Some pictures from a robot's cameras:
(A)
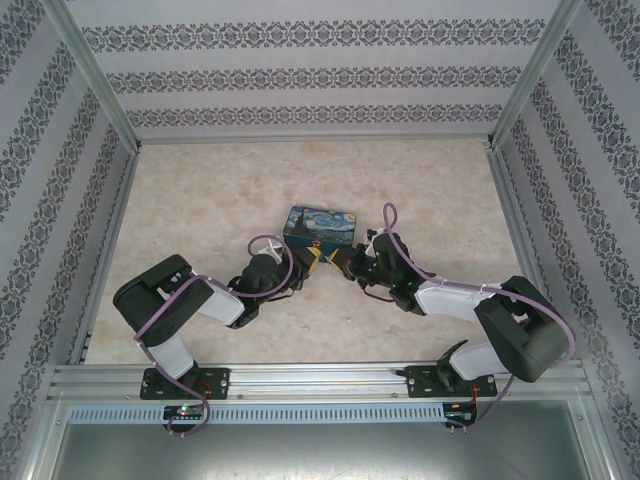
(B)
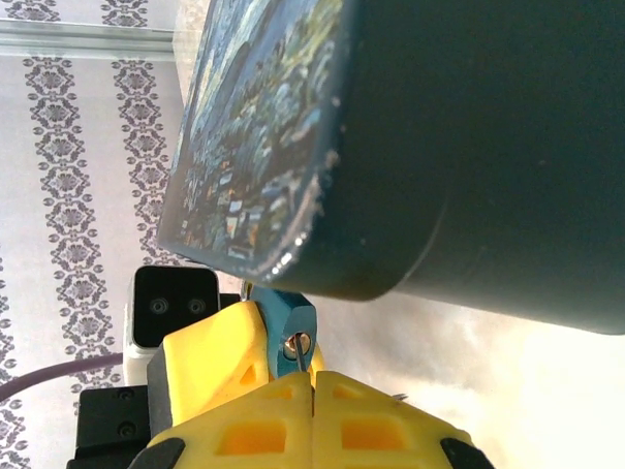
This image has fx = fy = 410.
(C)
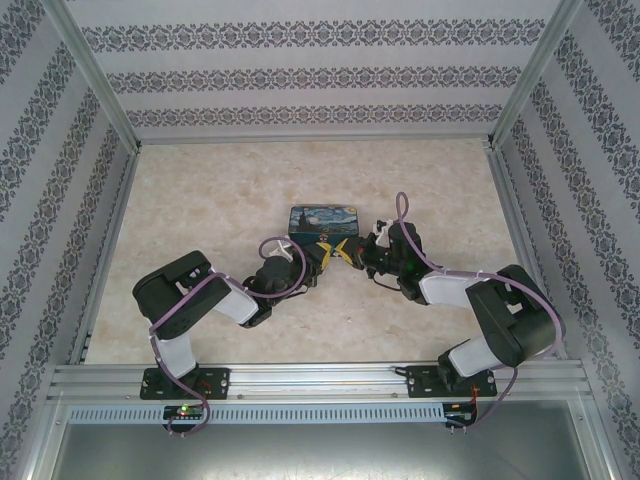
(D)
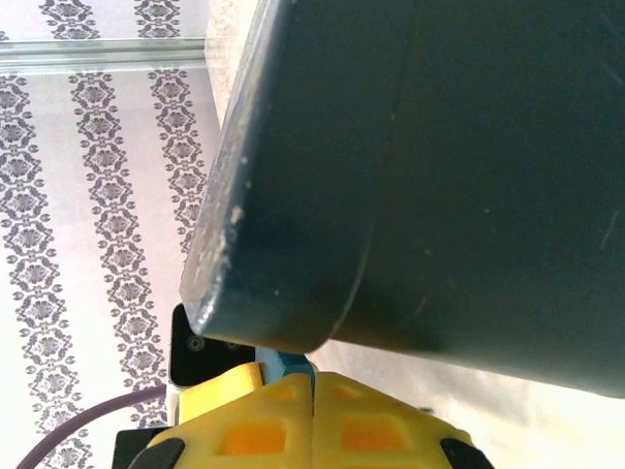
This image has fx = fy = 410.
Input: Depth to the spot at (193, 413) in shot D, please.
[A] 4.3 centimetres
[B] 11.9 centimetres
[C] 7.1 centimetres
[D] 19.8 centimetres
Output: B
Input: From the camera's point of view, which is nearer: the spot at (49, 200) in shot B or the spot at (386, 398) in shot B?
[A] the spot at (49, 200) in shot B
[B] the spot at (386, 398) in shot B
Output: B
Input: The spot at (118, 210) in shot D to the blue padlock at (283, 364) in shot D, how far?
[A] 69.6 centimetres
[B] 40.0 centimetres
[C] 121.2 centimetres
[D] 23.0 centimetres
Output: A
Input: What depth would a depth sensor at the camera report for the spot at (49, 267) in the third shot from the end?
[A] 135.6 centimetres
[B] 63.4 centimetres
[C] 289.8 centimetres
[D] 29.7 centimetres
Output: B
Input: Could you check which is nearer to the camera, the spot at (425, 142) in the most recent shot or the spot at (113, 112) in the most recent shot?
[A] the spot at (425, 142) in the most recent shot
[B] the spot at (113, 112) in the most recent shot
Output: A
